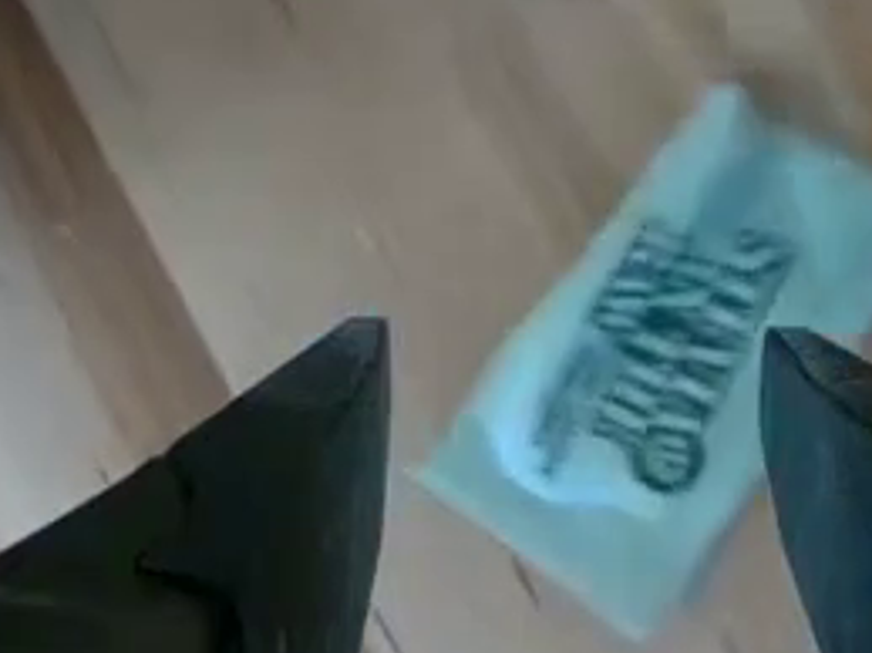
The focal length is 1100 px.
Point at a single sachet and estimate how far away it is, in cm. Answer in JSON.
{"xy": [678, 398], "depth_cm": 13.1}
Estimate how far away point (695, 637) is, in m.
0.135
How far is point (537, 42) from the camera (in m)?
0.134
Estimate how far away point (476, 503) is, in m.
0.140
